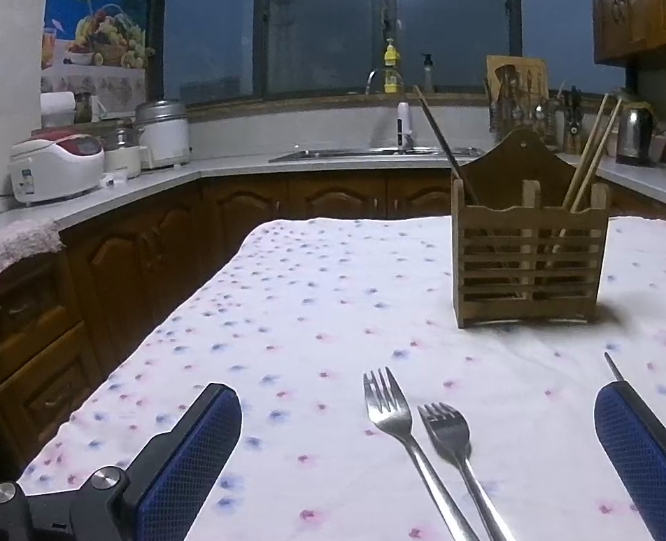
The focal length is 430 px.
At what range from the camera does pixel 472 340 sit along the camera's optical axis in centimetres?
37.5

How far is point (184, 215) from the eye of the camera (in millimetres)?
1461

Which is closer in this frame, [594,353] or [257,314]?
[594,353]

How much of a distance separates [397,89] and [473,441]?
1.816 meters

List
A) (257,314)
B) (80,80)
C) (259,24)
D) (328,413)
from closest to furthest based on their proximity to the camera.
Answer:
1. (328,413)
2. (257,314)
3. (80,80)
4. (259,24)

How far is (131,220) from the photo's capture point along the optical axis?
1.178 metres

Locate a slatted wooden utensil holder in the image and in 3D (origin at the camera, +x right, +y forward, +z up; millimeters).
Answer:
(529, 260), at (180, 369, 9)

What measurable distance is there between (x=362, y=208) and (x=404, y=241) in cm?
84.8

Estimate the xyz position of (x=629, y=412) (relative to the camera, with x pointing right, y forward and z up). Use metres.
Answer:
(0.065, 0.077, -0.033)

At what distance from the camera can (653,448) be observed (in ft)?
0.210

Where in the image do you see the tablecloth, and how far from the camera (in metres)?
(299, 315), 0.454 metres

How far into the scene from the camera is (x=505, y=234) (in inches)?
14.39

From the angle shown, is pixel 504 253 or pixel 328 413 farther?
pixel 504 253

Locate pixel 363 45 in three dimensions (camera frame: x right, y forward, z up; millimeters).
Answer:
(112, 1917, 1095)

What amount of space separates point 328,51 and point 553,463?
2.117 metres

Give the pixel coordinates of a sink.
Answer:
(376, 151)

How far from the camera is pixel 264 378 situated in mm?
347

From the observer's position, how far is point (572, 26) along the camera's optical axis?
1.664 meters

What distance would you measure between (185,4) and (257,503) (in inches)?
98.18

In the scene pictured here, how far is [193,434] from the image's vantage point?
90mm
